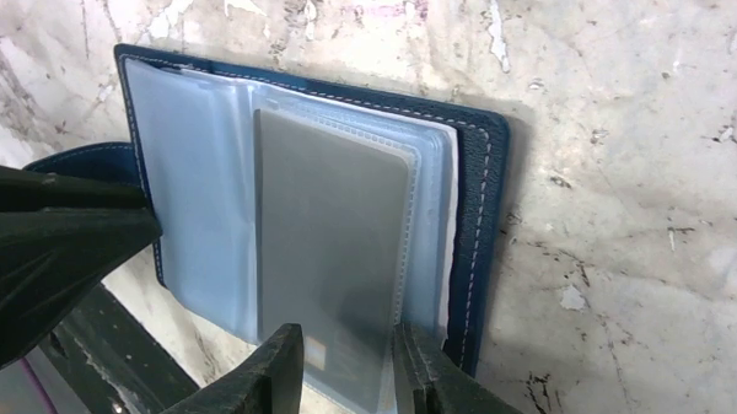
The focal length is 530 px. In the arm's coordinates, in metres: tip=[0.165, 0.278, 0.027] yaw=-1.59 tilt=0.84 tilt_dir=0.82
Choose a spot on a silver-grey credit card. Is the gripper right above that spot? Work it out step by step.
Silver-grey credit card: at (329, 253)
Going straight down, the gripper lands at: (370, 323)
Gap right in the picture ≈ -0.014 m
Gap up in the picture ≈ 0.019 m
Picture right, in the arm's axes = (cos(yaw), sin(yaw)) = (cos(-1.59), sin(-1.59)) = (-0.019, -1.000)
Picture up, in the arm's axes = (-sin(yaw), cos(yaw)) = (1.000, -0.019)
Move = gap right · picture right + gap up · picture up = -0.014 · (-0.019, -1.000) + 0.019 · (1.000, -0.019) = (0.019, 0.014) m
Target = tip + move = (0.165, 0.278) + (0.019, 0.014) = (0.184, 0.292) m
Distance to move = √(0.019² + 0.014²) = 0.024 m
Lined up (within 0.02 m)? 0.024 ≥ 0.02, so no
